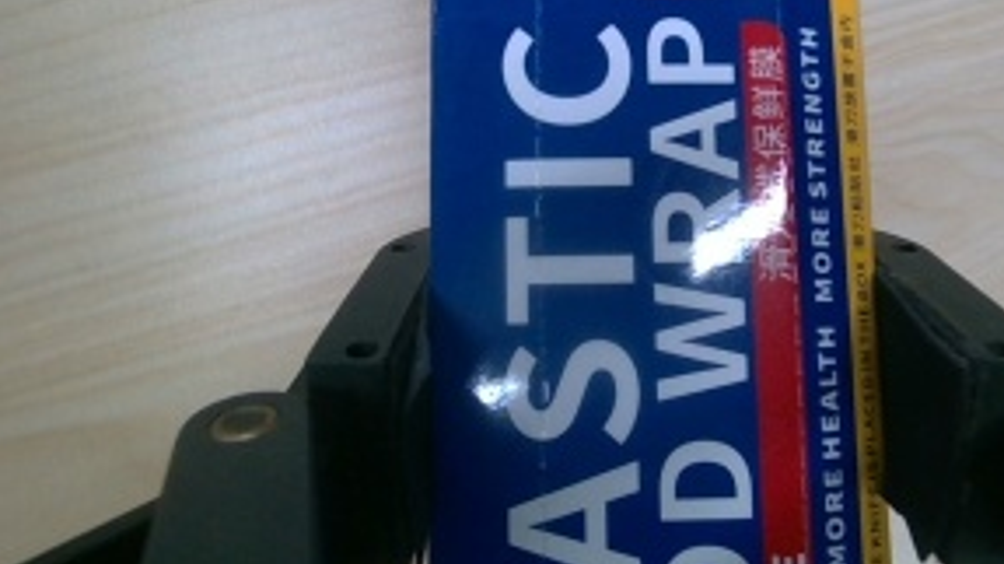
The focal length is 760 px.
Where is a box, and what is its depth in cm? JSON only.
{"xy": [659, 523], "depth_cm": 8.2}
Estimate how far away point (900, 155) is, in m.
0.220
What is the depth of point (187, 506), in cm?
5.8
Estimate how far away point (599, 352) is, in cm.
8.4
